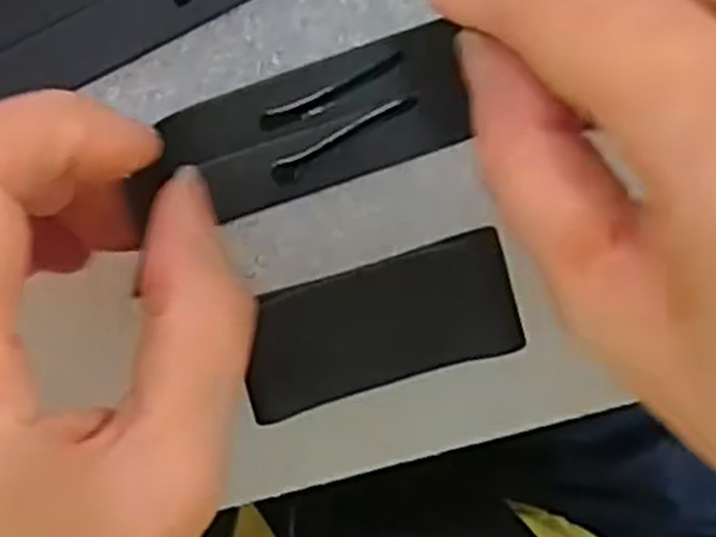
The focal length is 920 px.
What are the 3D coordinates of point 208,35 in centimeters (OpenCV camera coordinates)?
(-3.1, -4.9, 18.5)

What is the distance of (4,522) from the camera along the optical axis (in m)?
0.13

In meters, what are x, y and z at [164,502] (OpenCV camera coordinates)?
(-0.032, 0.038, 0.153)

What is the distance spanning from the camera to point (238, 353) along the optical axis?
0.541ft

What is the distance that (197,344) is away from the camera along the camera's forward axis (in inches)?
6.28

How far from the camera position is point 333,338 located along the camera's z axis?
0.657 feet

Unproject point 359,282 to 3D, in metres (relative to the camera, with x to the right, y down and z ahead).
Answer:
(0.000, 0.002, 0.199)

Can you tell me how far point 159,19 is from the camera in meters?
0.18

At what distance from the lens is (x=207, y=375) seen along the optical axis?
16.0 cm

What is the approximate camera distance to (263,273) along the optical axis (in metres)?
0.20

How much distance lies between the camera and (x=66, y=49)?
180 millimetres

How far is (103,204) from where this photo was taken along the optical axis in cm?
16.0
